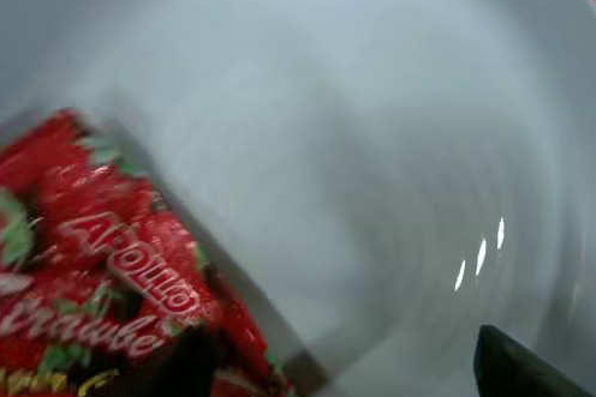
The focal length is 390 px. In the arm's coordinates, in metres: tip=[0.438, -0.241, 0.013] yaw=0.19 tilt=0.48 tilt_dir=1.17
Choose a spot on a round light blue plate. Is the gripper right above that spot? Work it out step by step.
Round light blue plate: pixel (380, 172)
Spot straight below the gripper: (324, 322)
Error right in the picture ≈ 0.015 m
Error up in the picture ≈ 0.043 m
Picture right, in the arm's axes = (cos(yaw), sin(yaw)) = (cos(0.19), sin(0.19)) = (0.982, 0.189)
Picture up, in the arm's axes = (-sin(yaw), cos(yaw)) = (-0.189, 0.982)
Move = error right · picture right + error up · picture up = 0.015 · (0.982, 0.189) + 0.043 · (-0.189, 0.982) = (0.007, 0.045) m
Goal = tip + move = (0.438, -0.241) + (0.007, 0.045) = (0.445, -0.196) m
Length of the move = √(0.007² + 0.045²) = 0.046 m
Lined up (within 0.02 m)? 0.046 ≥ 0.02, so no
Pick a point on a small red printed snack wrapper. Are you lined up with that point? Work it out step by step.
Small red printed snack wrapper: pixel (81, 262)
Spot straight below the gripper: (324, 322)
Error right in the picture ≈ -0.058 m
Error up in the picture ≈ 0.021 m
Picture right, in the arm's axes = (cos(yaw), sin(yaw)) = (cos(0.19), sin(0.19)) = (0.982, 0.189)
Picture up, in the arm's axes = (-sin(yaw), cos(yaw)) = (-0.189, 0.982)
Move = error right · picture right + error up · picture up = -0.058 · (0.982, 0.189) + 0.021 · (-0.189, 0.982) = (-0.061, 0.010) m
Goal = tip + move = (0.438, -0.241) + (-0.061, 0.010) = (0.377, -0.231) m
Length of the move = √((-0.061)² + 0.010²) = 0.062 m
Lined up (within 0.02 m)? 0.062 ≥ 0.02, so no
